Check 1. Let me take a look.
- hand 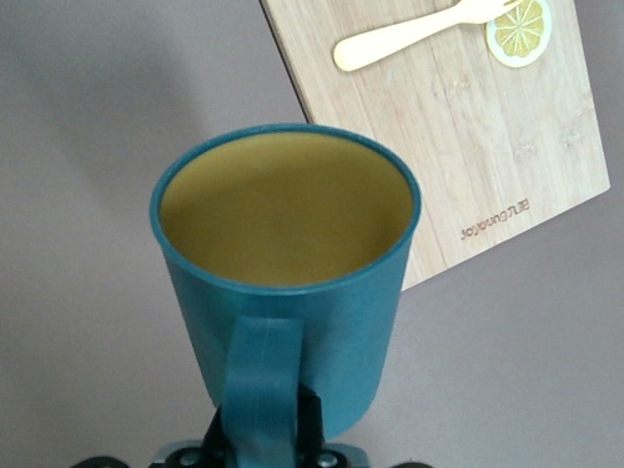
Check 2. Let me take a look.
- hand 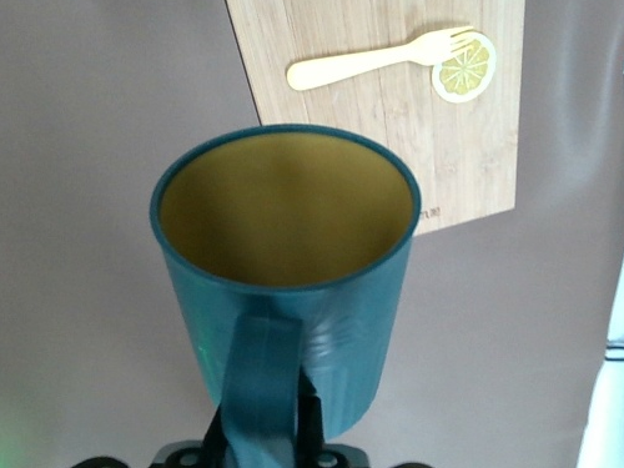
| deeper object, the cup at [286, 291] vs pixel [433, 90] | pixel [433, 90] |
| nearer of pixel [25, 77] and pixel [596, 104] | pixel [25, 77] |
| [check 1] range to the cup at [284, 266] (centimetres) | 21.4 |
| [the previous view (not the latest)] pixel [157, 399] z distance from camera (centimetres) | 40.9 |
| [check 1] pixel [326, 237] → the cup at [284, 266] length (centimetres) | 2.4 |
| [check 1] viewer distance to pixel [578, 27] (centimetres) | 41.6 |
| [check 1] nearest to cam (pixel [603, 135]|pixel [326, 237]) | pixel [326, 237] |
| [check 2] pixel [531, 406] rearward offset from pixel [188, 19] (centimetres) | 39.0 |
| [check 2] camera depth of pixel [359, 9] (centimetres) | 39.2 |
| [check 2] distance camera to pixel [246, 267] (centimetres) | 21.2 |
